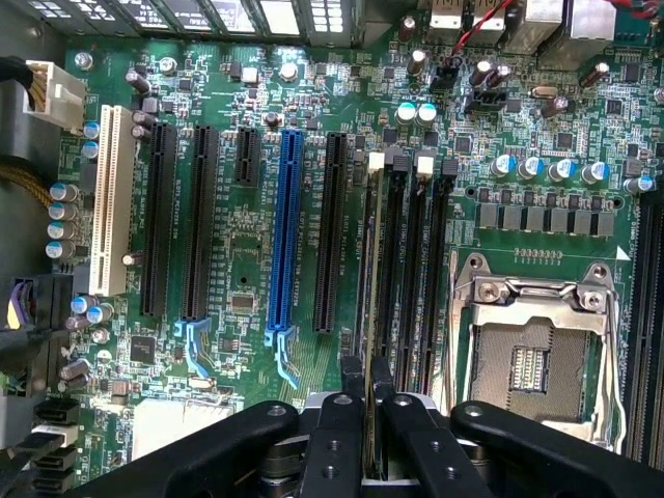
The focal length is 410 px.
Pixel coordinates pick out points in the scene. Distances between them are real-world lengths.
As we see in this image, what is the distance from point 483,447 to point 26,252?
203 mm

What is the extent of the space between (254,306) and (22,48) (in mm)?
156

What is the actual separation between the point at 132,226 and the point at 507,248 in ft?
0.577

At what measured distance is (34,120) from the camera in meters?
0.186

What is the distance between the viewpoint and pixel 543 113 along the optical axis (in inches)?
7.24

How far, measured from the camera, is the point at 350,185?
0.189 metres

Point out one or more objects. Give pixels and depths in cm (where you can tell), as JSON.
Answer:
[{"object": "ram", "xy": [372, 259]}, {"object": "CPU socket", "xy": [530, 358], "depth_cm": 18.4}]

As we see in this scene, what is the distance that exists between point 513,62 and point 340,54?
0.258 ft

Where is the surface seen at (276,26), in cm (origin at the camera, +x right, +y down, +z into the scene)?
(-2.4, -10.0, 17.8)

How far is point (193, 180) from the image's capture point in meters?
0.185

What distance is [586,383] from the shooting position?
0.183 meters

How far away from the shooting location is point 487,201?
18.6cm

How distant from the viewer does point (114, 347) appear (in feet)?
0.644

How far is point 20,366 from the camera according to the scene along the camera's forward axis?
0.144 metres

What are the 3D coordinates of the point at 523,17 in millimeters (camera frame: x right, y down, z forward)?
(76, -94, 160)
